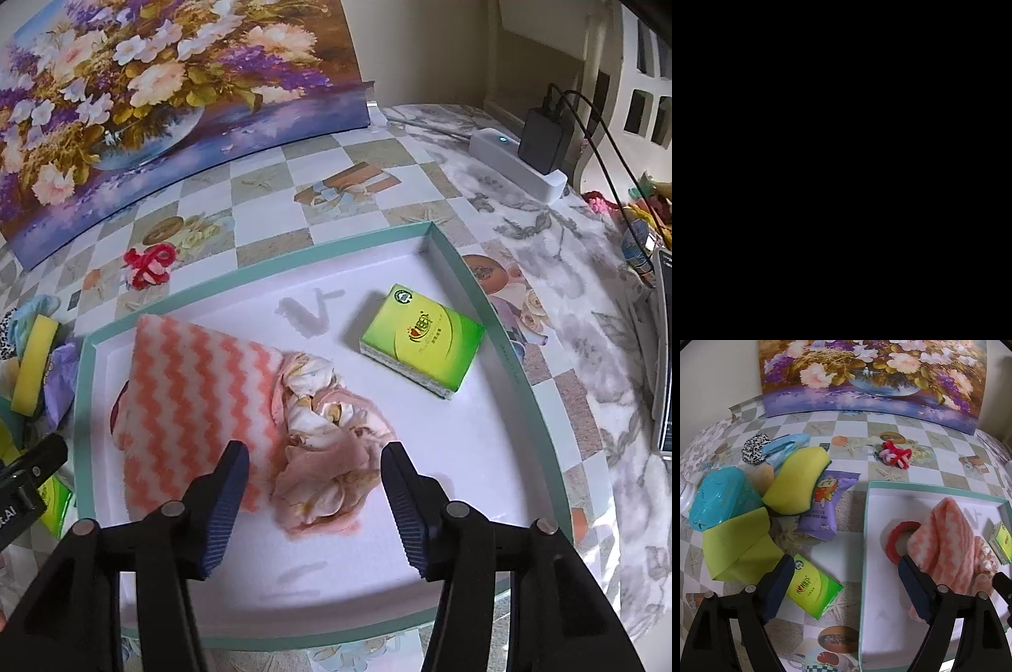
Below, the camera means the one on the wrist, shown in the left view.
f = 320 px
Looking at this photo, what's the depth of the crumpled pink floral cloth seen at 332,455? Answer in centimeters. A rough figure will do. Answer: Estimated at 14 centimeters.
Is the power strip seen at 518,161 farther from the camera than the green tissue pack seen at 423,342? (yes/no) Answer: yes
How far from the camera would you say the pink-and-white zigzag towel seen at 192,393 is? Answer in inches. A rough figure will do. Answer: That's 6 inches.
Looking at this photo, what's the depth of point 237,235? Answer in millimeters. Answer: Point 237,235 sits about 273 millimeters away.
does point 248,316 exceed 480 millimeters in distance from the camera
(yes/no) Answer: no
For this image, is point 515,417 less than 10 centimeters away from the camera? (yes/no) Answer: no
